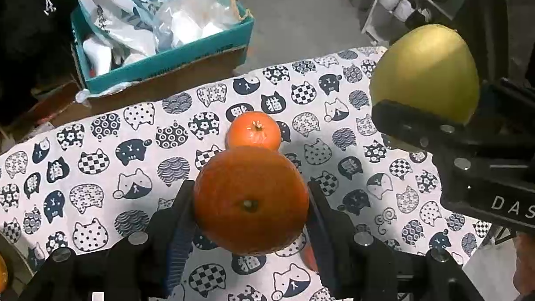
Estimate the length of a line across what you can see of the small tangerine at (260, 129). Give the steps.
Actual size: about 6.0 cm
Edges: (229, 128), (280, 131)
Size in pixels = sqrt((280 - 229)^2 + (131 - 128)^2) = 51 px
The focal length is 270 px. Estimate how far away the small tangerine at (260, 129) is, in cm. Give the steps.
Depth = focal length * actual size / size in pixels = 270 * 6.0 / 51 = 31.8 cm
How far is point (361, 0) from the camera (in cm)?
131.9
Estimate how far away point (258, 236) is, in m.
0.086
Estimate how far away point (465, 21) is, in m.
0.579
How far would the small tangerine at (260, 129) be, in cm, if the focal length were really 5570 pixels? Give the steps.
Depth = focal length * actual size / size in pixels = 5570 * 6.0 / 51 = 655.3 cm
